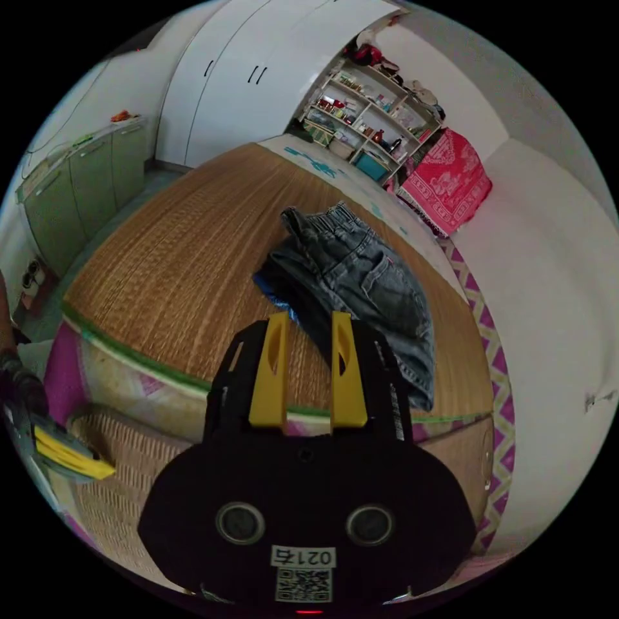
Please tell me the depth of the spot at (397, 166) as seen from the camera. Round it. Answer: 1.71 m.
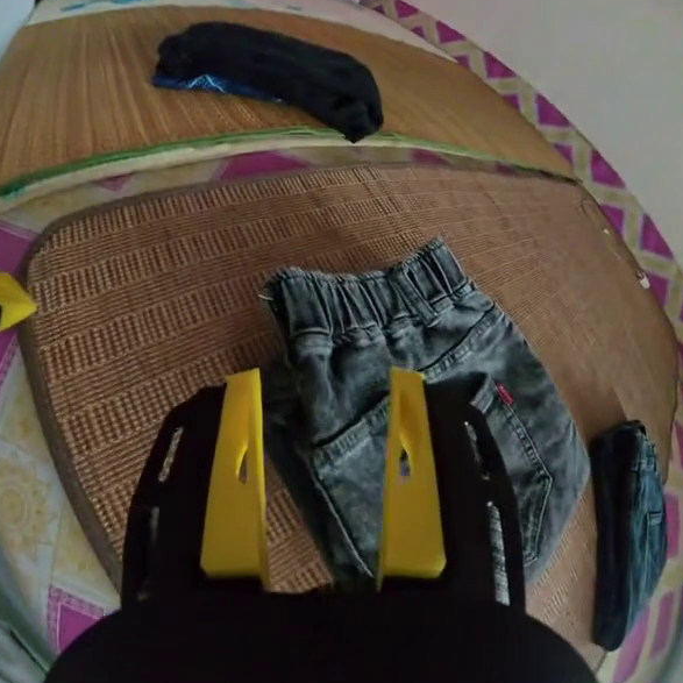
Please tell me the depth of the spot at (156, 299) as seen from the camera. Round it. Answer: 0.31 m.
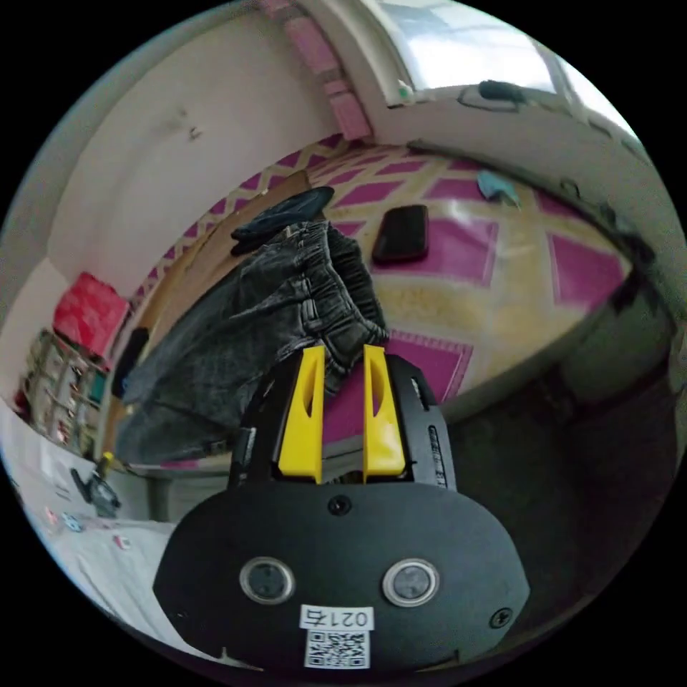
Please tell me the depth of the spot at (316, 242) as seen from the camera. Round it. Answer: 0.47 m.
